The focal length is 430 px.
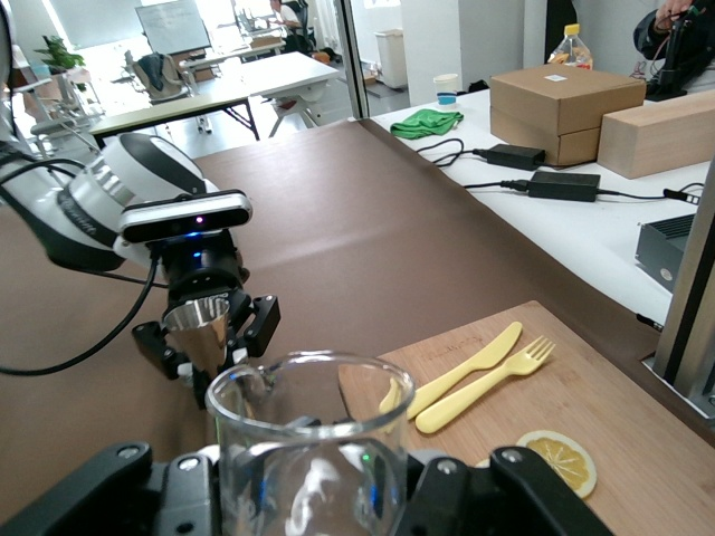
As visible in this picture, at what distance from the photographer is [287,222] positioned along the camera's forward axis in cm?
82.2

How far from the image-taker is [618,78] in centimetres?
80.3

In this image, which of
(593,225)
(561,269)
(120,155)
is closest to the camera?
(120,155)

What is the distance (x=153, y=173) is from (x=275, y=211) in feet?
1.57

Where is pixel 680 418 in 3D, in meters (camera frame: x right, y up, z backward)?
(0.266, -0.123, -0.356)

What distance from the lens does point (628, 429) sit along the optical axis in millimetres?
347

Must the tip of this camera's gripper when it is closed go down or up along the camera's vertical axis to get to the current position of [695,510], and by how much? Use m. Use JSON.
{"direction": "down", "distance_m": 0.104}

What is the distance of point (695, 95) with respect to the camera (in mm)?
772

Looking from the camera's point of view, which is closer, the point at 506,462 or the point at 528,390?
the point at 506,462

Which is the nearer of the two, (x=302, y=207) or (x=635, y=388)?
(x=635, y=388)

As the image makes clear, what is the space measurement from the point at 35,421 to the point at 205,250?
0.33 m

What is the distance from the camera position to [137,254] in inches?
14.84

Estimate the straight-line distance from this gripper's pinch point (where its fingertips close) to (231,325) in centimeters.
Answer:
21.0

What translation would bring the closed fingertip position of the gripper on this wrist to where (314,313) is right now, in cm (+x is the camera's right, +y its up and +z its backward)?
(-5.0, 0.2, -41.0)

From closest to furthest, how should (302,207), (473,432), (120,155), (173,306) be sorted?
(173,306) < (473,432) < (120,155) < (302,207)

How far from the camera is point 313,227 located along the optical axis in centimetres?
78.6

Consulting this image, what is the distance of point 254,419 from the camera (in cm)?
13.4

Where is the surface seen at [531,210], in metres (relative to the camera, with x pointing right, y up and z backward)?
(0.283, 0.099, -0.716)

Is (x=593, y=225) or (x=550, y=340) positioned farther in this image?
(x=593, y=225)

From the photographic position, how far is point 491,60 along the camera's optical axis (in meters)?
2.58

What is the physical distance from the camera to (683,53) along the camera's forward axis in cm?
105.1

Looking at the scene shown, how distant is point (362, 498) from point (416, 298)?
18.65 inches

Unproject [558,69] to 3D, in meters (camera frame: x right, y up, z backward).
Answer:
(0.434, 0.440, -0.943)

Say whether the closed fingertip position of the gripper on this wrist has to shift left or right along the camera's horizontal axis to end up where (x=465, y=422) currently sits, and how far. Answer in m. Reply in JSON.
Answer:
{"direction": "right", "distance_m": 0.102}

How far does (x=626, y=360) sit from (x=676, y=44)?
0.99 meters

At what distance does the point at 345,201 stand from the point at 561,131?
1.384 feet

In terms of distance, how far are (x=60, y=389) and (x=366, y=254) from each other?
445 mm
